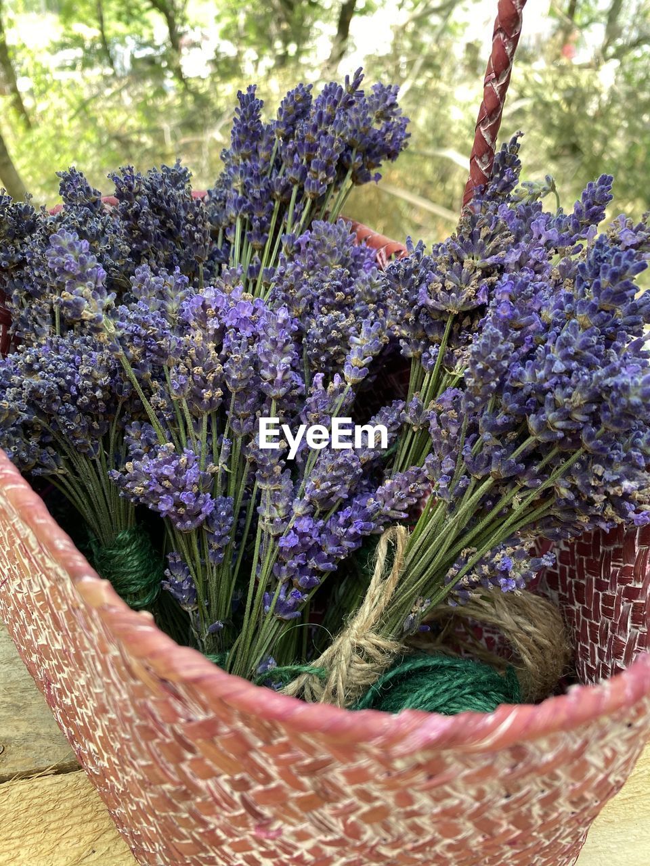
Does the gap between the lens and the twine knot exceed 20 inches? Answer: No.
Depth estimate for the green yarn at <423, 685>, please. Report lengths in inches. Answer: About 14.9 inches.
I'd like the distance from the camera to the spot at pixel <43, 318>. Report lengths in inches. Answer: About 16.3 inches.
